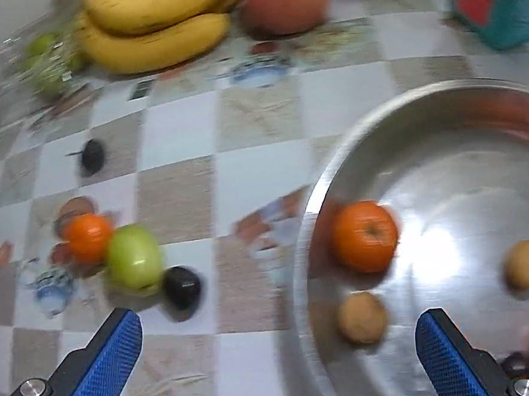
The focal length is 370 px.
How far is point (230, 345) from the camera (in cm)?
19.9
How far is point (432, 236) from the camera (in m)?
0.193
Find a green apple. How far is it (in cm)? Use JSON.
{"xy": [136, 260], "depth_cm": 19.9}
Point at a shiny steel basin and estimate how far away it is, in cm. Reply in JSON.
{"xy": [479, 169], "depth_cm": 19.9}
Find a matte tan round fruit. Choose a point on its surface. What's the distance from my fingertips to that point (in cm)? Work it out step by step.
Where the fingertips would meet: at (278, 312), depth ≈ 12.9 cm
Matte tan round fruit: at (362, 314), depth ≈ 16.8 cm
Forward = object depth - fingertip depth = 16.8 - 12.9 = 3.9 cm
Right of the fingertips ≈ 4.0 cm
Down from the fingertips ≈ 1.3 cm
Distance = √(forward² + right² + down²) = √(3.9² + 4.0² + 1.3²) = 5.7 cm
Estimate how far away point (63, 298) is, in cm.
24.2
